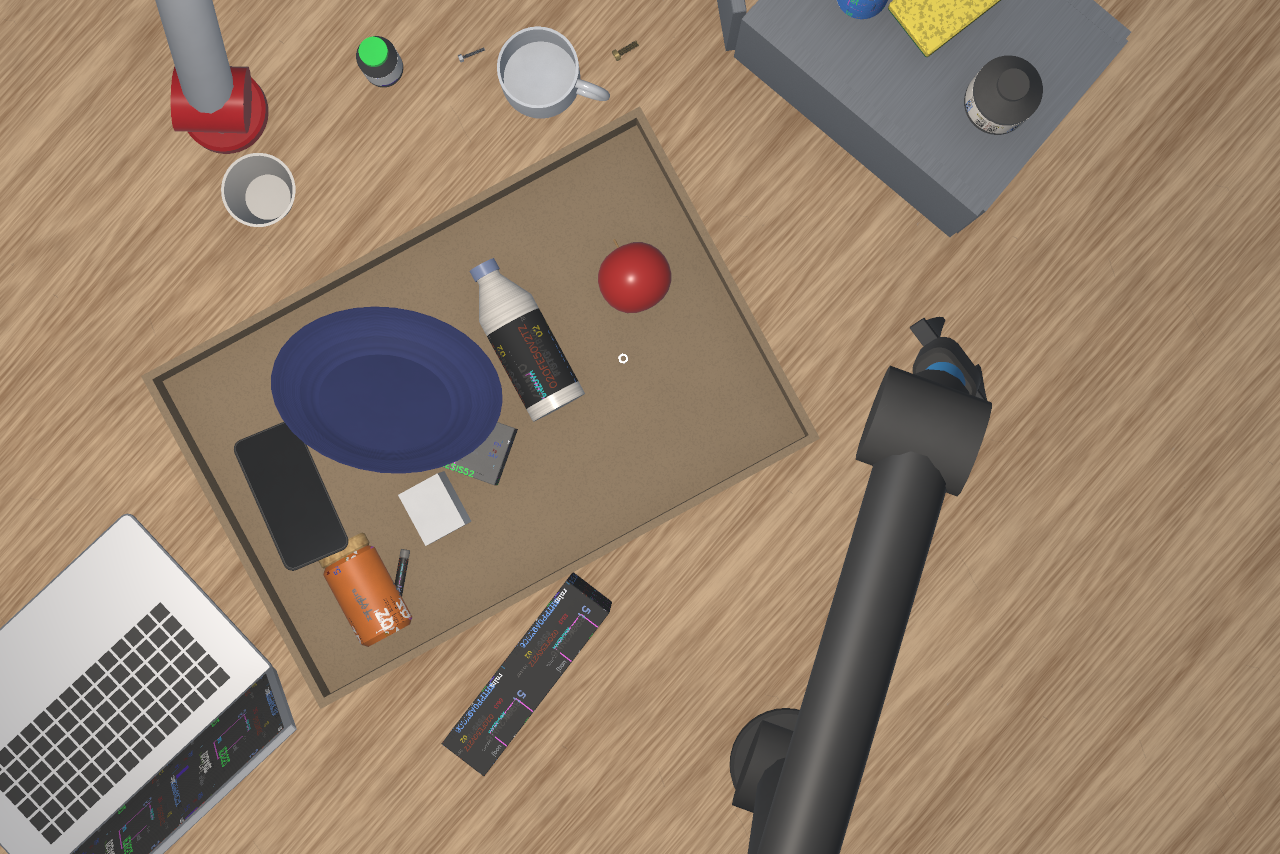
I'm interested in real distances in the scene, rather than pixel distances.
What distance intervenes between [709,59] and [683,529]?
20.05 inches

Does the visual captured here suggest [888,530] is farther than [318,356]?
No

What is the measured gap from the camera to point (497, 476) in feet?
10.907

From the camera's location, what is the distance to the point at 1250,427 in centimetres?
341.1

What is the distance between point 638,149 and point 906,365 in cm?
37.2

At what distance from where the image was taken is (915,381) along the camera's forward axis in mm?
2898

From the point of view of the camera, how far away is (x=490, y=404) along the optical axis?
10.820ft

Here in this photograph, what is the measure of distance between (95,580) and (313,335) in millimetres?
363

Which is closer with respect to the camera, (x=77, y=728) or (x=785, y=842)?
(x=785, y=842)

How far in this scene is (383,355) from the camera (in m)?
3.347

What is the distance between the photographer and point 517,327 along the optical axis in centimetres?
334.7

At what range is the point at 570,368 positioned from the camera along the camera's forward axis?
132.66 inches

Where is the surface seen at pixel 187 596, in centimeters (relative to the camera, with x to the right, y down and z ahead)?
(-48.7, 18.2, 339.7)

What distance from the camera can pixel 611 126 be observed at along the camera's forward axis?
334.2 centimetres

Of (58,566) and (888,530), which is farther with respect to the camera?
(58,566)

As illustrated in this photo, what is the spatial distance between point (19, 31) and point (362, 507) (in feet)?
2.086

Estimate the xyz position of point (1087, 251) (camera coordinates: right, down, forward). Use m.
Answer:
(0.484, -0.190, 3.414)
